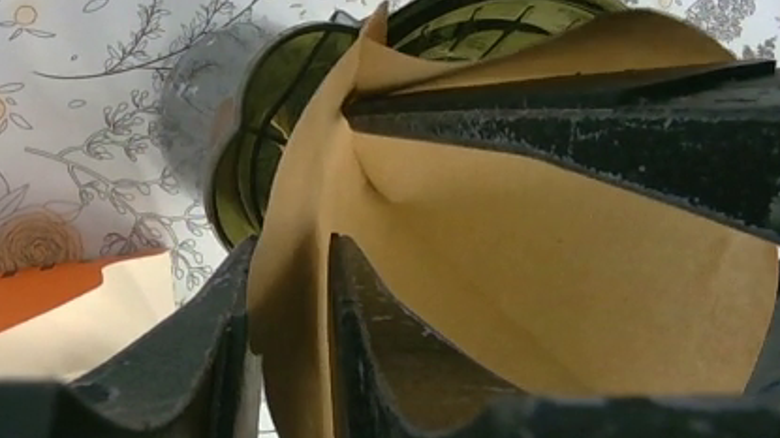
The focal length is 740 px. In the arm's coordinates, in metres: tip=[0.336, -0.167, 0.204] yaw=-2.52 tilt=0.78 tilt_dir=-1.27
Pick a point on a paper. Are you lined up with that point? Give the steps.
Paper: pixel (538, 252)
Going straight down, the gripper lands at: (294, 257)
Gap right in the image ≈ 0.062 m
Gap up in the image ≈ -0.005 m
Image right, in the arm's axes = (cos(yaw), sin(yaw)) = (cos(-2.52), sin(-2.52)) = (-0.813, -0.582)
Image up, in the arm's axes = (-sin(yaw), cos(yaw)) = (0.582, -0.813)
Move = gap right × image right + gap up × image up = 0.062 × (-0.813, -0.582) + (-0.005) × (0.582, -0.813) = (-0.053, -0.032) m
New position = tip + move = (0.336, -0.167) + (-0.053, -0.032) = (0.283, -0.199) m
Distance to move = √((-0.053)² + (-0.032)²) = 0.062 m
Lined up (within 0.02 m)? 0.062 ≥ 0.02, so no
